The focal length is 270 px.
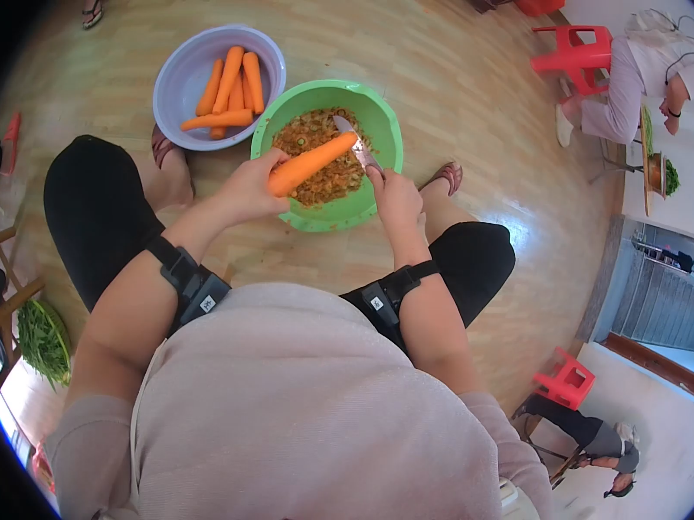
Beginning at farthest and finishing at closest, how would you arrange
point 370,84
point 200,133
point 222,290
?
point 370,84, point 200,133, point 222,290

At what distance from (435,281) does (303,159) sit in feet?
0.80

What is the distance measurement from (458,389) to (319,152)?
1.233ft

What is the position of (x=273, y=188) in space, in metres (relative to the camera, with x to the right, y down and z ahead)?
(-0.094, -0.089, 0.319)

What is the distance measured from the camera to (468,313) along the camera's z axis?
37.8cm

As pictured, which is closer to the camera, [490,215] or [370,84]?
[370,84]

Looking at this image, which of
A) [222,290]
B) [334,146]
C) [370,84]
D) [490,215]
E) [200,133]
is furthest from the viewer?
[490,215]

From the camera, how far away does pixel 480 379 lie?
1.25 m

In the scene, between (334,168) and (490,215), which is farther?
(490,215)

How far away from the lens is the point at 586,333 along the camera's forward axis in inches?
65.86

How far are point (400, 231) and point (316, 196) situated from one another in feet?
1.11

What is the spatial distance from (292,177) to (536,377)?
7.209ft

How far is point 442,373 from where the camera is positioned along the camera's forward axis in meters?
0.30

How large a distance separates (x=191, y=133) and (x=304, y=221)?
34.7 cm

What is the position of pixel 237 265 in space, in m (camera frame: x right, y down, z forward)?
(-0.280, 0.014, 0.644)

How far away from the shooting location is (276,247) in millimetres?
675

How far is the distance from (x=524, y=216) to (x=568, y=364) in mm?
1554

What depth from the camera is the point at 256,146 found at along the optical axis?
483 millimetres

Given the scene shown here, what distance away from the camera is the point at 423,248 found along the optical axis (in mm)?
378

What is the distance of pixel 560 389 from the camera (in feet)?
4.60

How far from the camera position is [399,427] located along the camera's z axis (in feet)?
0.51

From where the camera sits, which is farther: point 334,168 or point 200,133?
point 334,168

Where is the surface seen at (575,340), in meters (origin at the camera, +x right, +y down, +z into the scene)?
(2.048, 0.757, 1.672)
